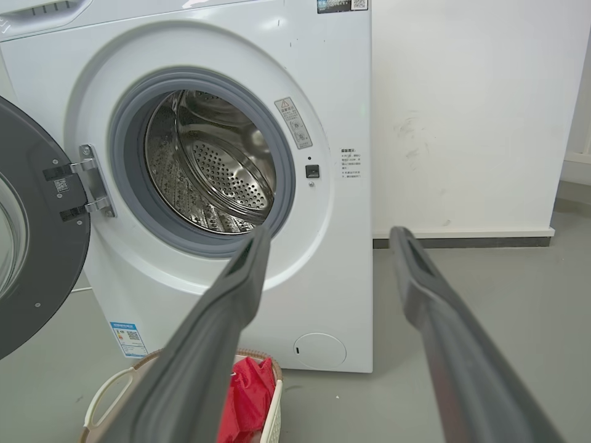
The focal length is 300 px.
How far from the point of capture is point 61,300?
0.576 m

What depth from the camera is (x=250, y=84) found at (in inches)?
18.42

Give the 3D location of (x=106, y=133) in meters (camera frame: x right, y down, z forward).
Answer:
(-0.334, -0.156, 0.562)

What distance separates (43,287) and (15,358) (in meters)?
0.548

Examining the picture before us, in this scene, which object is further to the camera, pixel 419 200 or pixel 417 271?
pixel 419 200

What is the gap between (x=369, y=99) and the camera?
422 millimetres

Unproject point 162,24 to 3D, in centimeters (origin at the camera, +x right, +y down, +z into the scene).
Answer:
(-19.3, -28.7, 44.9)

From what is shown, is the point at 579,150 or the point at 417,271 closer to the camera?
the point at 417,271

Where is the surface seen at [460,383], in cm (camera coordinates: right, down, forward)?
(3.4, 3.4, 5.9)

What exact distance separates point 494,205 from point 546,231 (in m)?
0.227

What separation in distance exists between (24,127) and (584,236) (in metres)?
1.669

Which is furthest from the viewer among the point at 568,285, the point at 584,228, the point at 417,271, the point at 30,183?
the point at 584,228

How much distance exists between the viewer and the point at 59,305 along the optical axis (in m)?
0.575

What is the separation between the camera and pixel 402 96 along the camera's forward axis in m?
0.958

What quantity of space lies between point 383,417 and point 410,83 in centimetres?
92.7

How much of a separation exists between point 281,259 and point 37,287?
0.413m

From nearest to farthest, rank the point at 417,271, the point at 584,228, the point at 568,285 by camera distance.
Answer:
the point at 417,271 < the point at 568,285 < the point at 584,228

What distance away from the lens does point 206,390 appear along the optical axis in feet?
0.217

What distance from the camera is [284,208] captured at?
54.3cm

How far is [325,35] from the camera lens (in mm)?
401

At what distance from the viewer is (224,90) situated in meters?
0.477

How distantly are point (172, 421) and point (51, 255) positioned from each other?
2.065 ft

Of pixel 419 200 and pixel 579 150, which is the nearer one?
pixel 419 200
